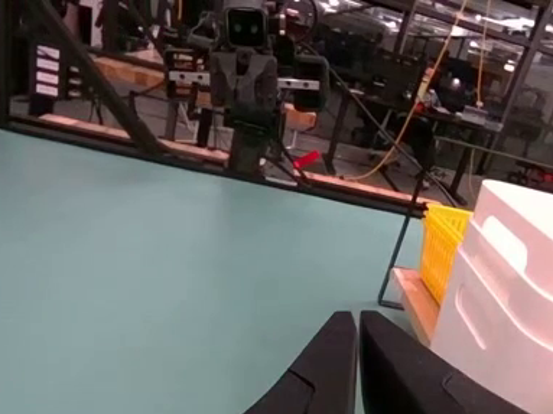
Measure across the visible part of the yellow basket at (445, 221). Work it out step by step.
True span ≈ 7.4 cm
Opposite edges: (425, 282), (451, 209)
Span in pixels = √((451 − 425)² + (282 − 209)²) = 77 px
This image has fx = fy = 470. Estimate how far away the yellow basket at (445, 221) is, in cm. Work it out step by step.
Distance from the camera = focal length × true span ÷ span in pixels = 470 × 7.4 ÷ 77 = 45.2 cm
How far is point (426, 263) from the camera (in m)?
0.456
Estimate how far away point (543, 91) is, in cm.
375.0
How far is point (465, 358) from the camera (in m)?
0.317
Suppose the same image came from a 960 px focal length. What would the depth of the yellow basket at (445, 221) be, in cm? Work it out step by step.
Distance from the camera = focal length × true span ÷ span in pixels = 960 × 7.4 ÷ 77 = 92.3 cm
